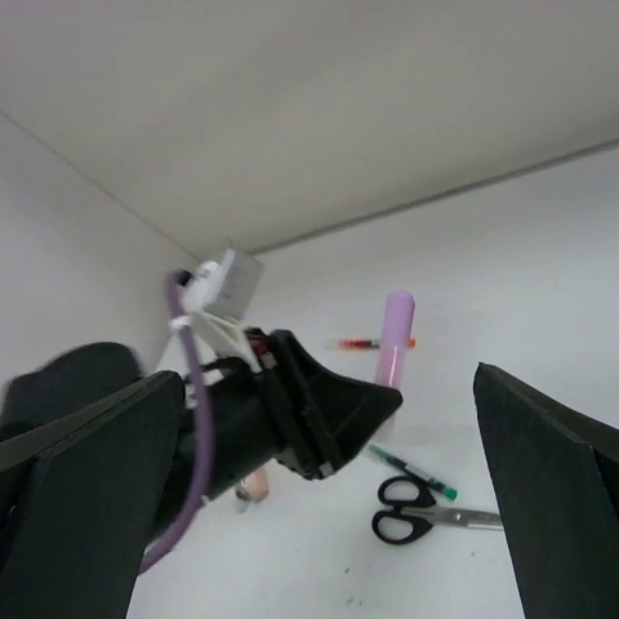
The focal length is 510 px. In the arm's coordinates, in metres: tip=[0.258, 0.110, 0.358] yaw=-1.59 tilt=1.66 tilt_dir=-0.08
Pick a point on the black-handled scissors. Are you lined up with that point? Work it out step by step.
Black-handled scissors: at (422, 512)
Spot straight below the gripper: below the image
Error right in the image ≈ -0.135 m
Error up in the image ≈ 0.117 m
Image right, in the arm's axes = (cos(yaw), sin(yaw)) = (cos(-1.59), sin(-1.59)) = (-0.019, -1.000)
Image up, in the arm's axes = (-sin(yaw), cos(yaw)) = (1.000, -0.019)
Move = error right × image right + error up × image up = -0.135 × (-0.019, -1.000) + 0.117 × (1.000, -0.019) = (0.120, 0.133) m
New position = tip + move = (0.258, 0.110) + (0.120, 0.133) = (0.378, 0.243) m
Length of the move = √(0.120² + 0.133²) = 0.179 m
Lined up (within 0.02 m)? 0.179 ≥ 0.02, so no
